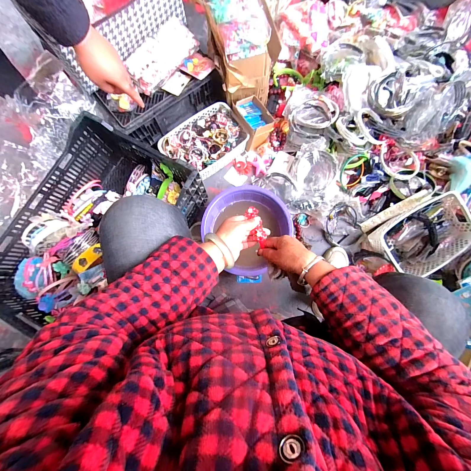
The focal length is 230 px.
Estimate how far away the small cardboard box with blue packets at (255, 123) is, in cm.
83.9
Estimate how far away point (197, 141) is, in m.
0.795
